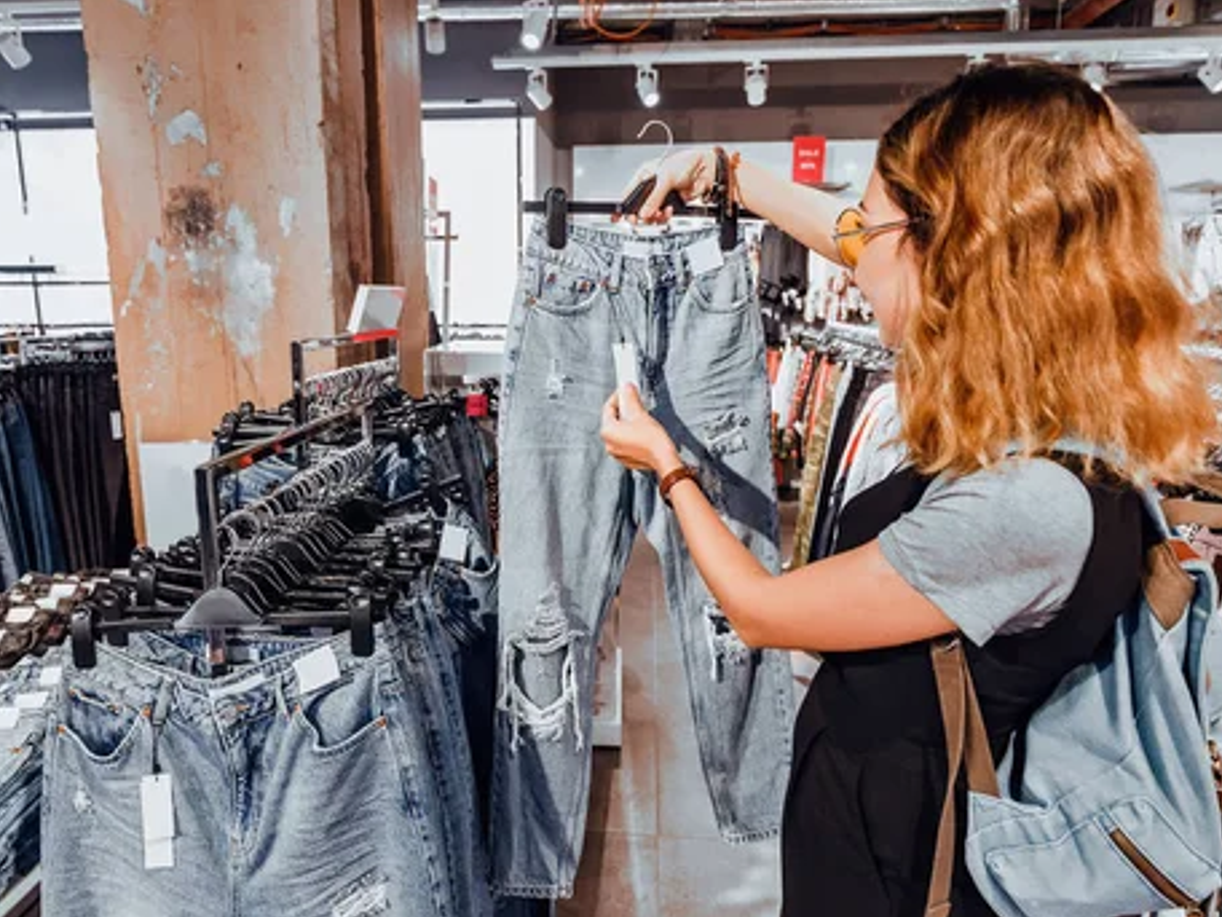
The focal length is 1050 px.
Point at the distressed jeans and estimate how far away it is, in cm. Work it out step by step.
Location: (604, 516)
Opposite edges: (561, 896), (641, 242)
Apparent size = sqrt((641 - 561)^2 + (896 - 242)^2) = 659 px
Real size ≈ 93.0 cm
Distance from the camera = focal length * real size / apparent size = 1050 * 93.0 / 659 = 148.2 cm
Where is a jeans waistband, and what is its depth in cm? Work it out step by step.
Location: (245, 687)
Opposite edges: (79, 682), (392, 658)
Apparent size = sqrt((392 - 79)^2 + (682 - 658)^2) = 314 px
Real size ≈ 33.0 cm
Distance from the camera = focal length * real size / apparent size = 1050 * 33.0 / 314 = 110.4 cm
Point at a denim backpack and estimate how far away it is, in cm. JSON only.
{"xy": [1110, 752], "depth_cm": 99.5}
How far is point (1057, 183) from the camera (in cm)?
95.6
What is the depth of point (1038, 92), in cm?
96.8
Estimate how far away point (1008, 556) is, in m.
0.94
